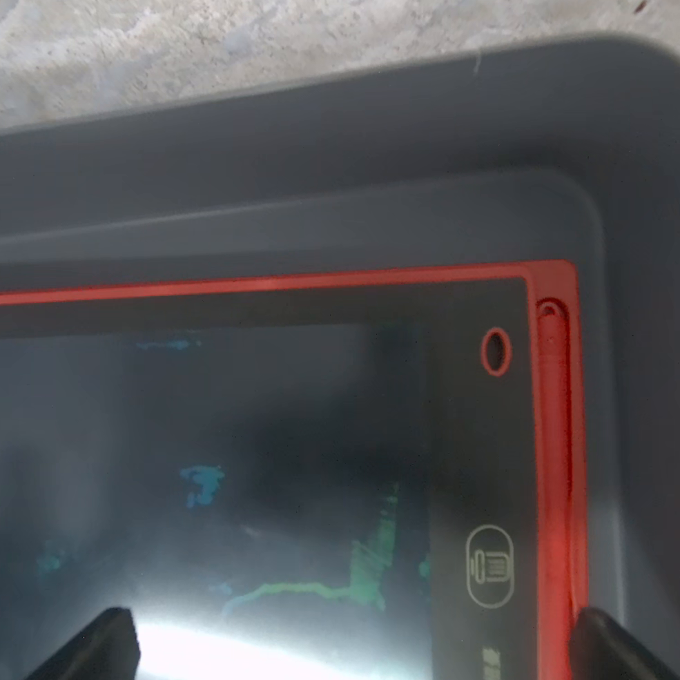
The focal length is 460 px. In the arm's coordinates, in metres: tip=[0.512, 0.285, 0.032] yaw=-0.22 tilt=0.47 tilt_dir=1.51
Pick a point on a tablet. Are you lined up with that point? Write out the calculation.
Tablet: pixel (284, 462)
Going straight down, the gripper lands at: (367, 589)
Error right in the image ≈ -0.022 m
Error up in the image ≈ 0.028 m
Image right, in the arm's axes = (cos(yaw), sin(yaw)) = (cos(-0.22), sin(-0.22)) = (0.976, -0.218)
Image up, in the arm's axes = (-sin(yaw), cos(yaw)) = (0.218, 0.976)
Move = error right · image right + error up · image up = -0.022 · (0.976, -0.218) + 0.028 · (0.218, 0.976) = (-0.015, 0.032) m
Target = tip + move = (0.512, 0.285) + (-0.015, 0.032) = (0.497, 0.317) m
Distance to move = √((-0.015)² + 0.032²) = 0.035 m
Lined up (within 0.02 m)? 0.035 ≥ 0.02, so no
